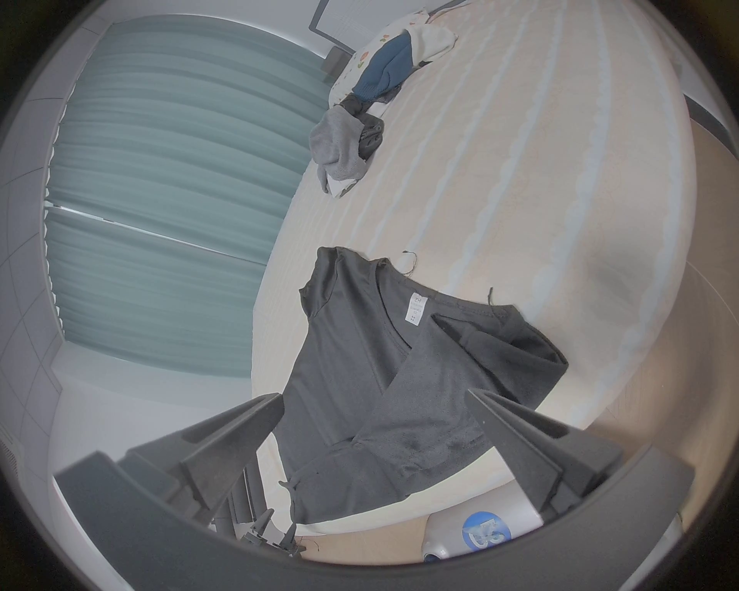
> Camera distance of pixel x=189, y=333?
about 160.1 centimeters
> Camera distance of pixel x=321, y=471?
about 27.2 centimeters
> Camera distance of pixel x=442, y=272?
about 19.7 centimeters
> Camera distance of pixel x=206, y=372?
about 190.6 centimeters
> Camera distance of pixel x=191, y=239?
about 121.3 centimeters
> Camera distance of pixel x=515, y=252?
about 13.9 centimeters
